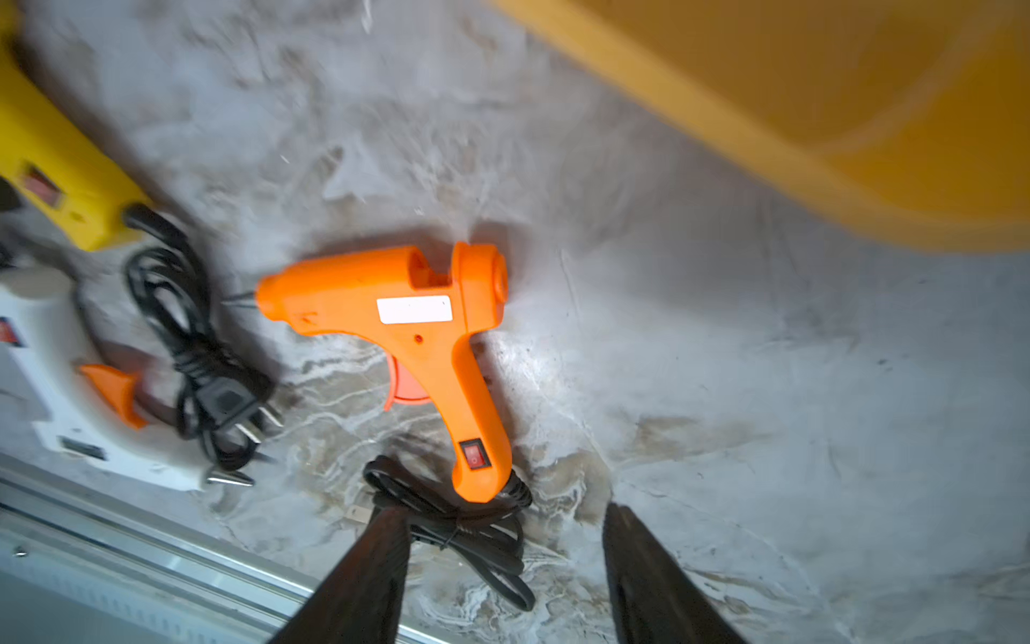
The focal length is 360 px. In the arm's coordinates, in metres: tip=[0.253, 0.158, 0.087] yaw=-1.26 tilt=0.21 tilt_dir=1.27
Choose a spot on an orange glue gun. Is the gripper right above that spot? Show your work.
Orange glue gun: pixel (377, 296)
Going straight down, the gripper lands at: (538, 379)
Error right in the picture ≈ -0.060 m
Error up in the picture ≈ 0.041 m
Picture right, in the arm's axes = (cos(yaw), sin(yaw)) = (cos(-1.26), sin(-1.26)) = (0.306, -0.952)
Picture up, in the arm's axes = (-sin(yaw), cos(yaw)) = (0.952, 0.306)
Move = error right × picture right + error up × picture up = -0.060 × (0.306, -0.952) + 0.041 × (0.952, 0.306) = (0.021, 0.070) m
New position = tip + move = (0.253, 0.158) + (0.021, 0.070) = (0.274, 0.228) m
Length of the move = √(0.021² + 0.070²) = 0.073 m
Lined up (within 0.02 m)? 0.073 ≥ 0.02, so no
